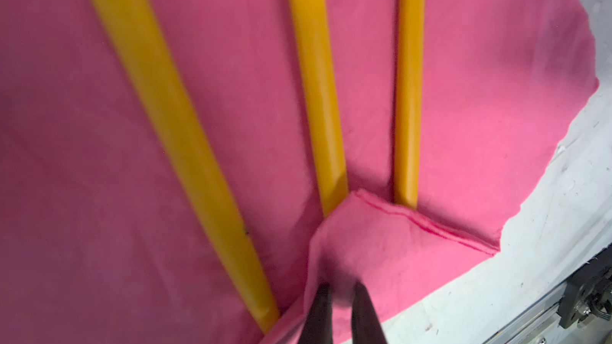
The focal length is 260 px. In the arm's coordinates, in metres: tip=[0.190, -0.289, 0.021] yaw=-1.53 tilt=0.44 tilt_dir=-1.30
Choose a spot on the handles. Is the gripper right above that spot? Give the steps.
Handles: at (314, 65)
Spot straight below the gripper: (343, 302)
Gap right in the image ≈ -0.010 m
Gap up in the image ≈ 0.077 m
Image right, in the arm's axes = (cos(yaw), sin(yaw)) = (cos(-1.53), sin(-1.53)) = (0.041, -0.999)
Image up, in the arm's axes = (-sin(yaw), cos(yaw)) = (0.999, 0.041)
Move = gap right * image right + gap up * image up = -0.010 * (0.041, -0.999) + 0.077 * (0.999, 0.041) = (0.077, 0.013) m
Target = tip + move = (0.190, -0.289) + (0.077, 0.013) = (0.267, -0.276) m
Distance to move = sqrt(0.077^2 + 0.013^2) = 0.078 m
Lined up (within 0.02 m)? 0.078 >= 0.02, so no
